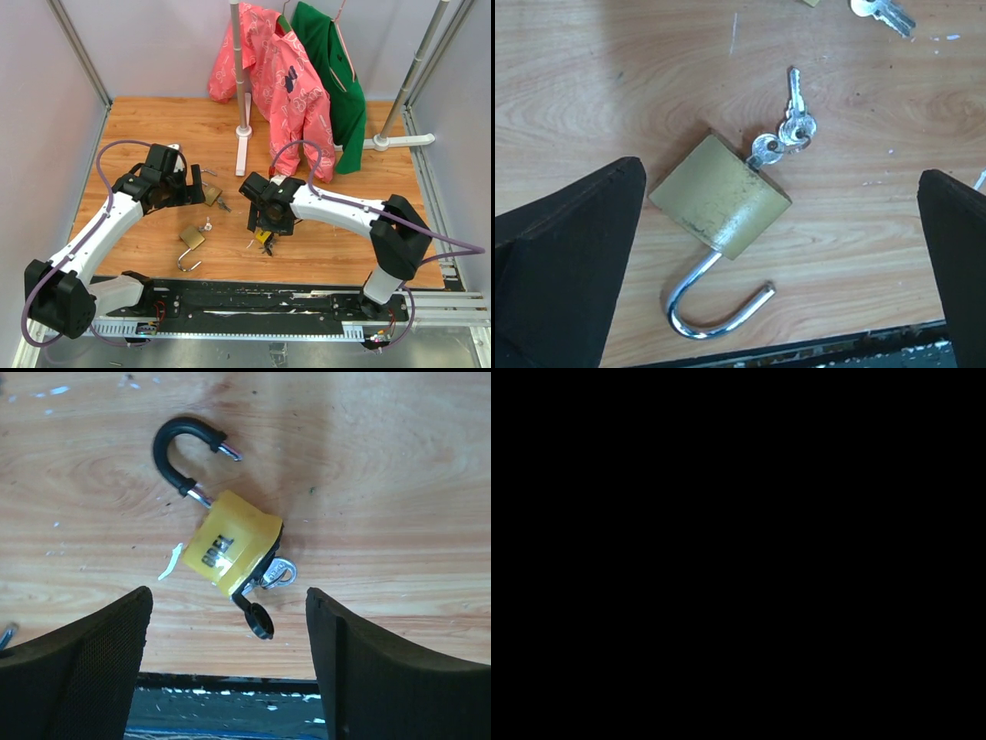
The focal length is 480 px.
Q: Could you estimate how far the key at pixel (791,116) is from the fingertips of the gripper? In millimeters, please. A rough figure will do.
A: ~124 mm.
